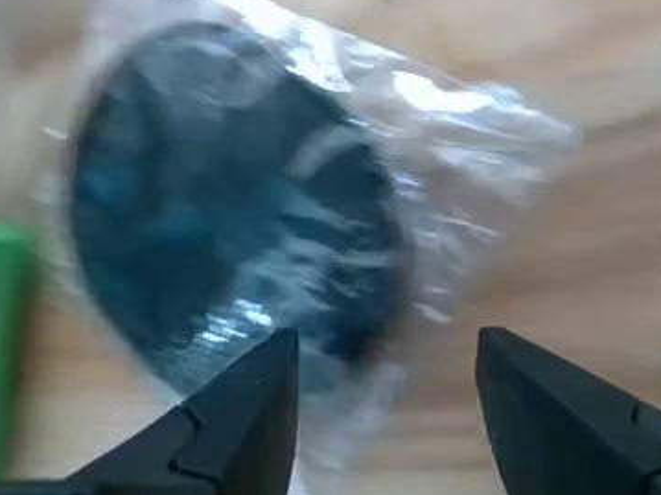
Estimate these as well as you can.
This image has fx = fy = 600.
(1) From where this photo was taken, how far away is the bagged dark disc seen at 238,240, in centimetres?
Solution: The depth is 13.2 centimetres.
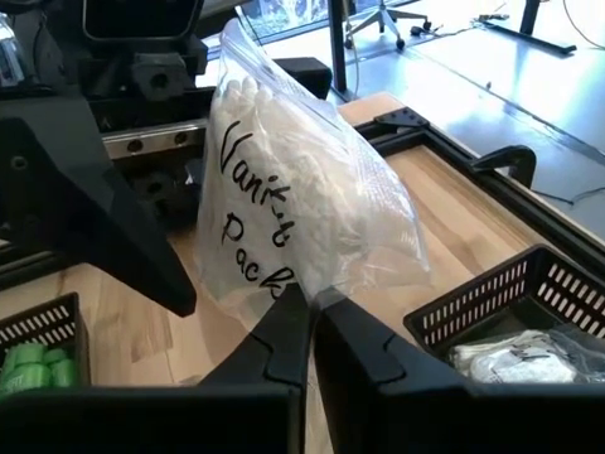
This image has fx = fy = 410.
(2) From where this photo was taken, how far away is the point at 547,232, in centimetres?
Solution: The depth is 44.9 centimetres.
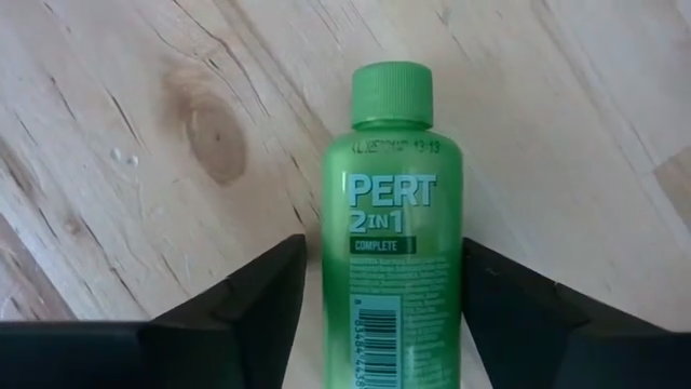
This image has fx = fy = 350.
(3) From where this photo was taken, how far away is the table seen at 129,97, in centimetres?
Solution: The depth is 10.9 centimetres.
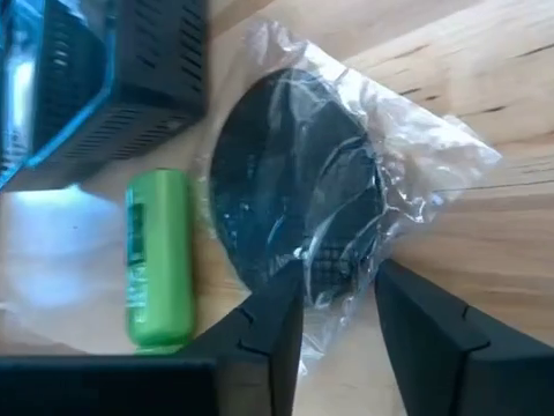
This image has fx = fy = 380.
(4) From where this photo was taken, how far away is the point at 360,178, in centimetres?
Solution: The depth is 11.3 centimetres.
